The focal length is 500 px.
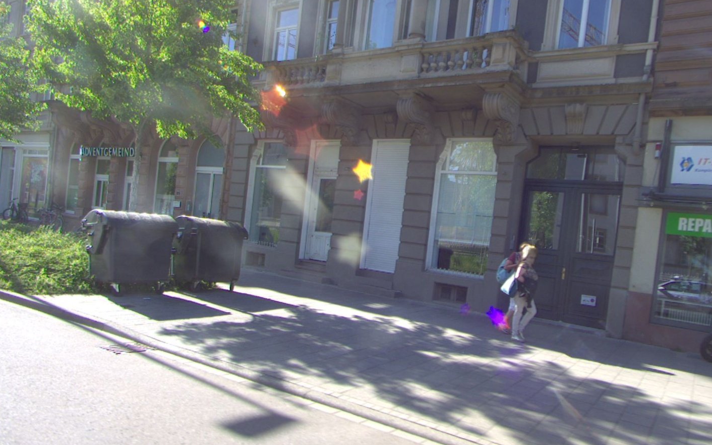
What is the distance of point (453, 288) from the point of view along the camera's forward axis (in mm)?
11550

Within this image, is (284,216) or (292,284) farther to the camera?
(284,216)

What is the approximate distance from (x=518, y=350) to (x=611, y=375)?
4.78 feet

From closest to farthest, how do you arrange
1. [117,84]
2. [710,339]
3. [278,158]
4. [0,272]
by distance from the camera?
1. [710,339]
2. [0,272]
3. [117,84]
4. [278,158]

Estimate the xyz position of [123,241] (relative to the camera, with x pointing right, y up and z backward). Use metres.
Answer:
(-3.94, -0.33, -8.97)

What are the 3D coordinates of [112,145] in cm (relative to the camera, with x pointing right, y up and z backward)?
(-946, 286, -2090)

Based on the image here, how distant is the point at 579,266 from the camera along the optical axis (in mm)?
10360

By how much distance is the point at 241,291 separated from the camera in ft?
35.7

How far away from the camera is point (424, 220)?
39.3 ft

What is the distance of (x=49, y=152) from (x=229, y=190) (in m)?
12.8

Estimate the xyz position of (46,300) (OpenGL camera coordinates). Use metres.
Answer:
(-4.78, -1.18, -8.24)

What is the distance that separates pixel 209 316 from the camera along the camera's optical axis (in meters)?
8.09

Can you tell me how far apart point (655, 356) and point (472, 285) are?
4.15 meters

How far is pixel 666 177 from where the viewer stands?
878cm

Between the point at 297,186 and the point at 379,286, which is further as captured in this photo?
the point at 297,186

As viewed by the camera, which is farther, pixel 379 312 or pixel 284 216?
pixel 284 216

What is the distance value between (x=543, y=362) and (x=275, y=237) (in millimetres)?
10357

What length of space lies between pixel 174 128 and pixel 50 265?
4772 millimetres

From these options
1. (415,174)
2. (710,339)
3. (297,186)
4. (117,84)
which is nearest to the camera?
(710,339)

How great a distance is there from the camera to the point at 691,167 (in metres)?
8.57

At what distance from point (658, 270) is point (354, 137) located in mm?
7797

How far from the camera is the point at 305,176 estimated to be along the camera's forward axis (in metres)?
14.6

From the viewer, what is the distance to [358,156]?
526 inches
